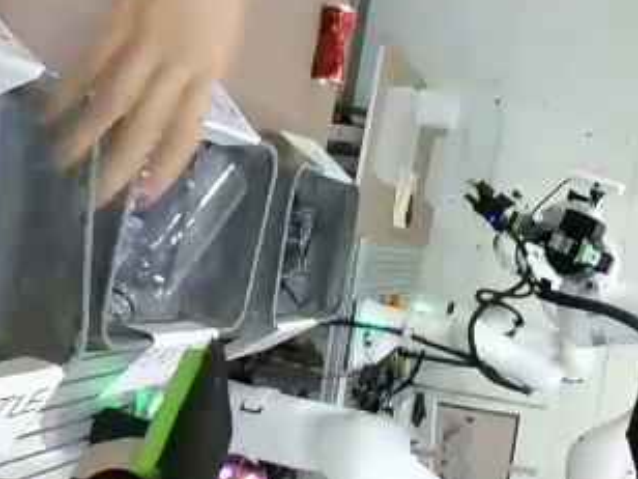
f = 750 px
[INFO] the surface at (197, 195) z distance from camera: 834 mm
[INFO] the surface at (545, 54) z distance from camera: 3068 mm
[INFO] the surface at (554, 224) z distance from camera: 979 mm
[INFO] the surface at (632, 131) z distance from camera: 2916 mm
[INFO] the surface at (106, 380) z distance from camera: 768 mm
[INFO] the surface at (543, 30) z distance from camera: 3070 mm
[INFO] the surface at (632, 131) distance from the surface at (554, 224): 2218 mm
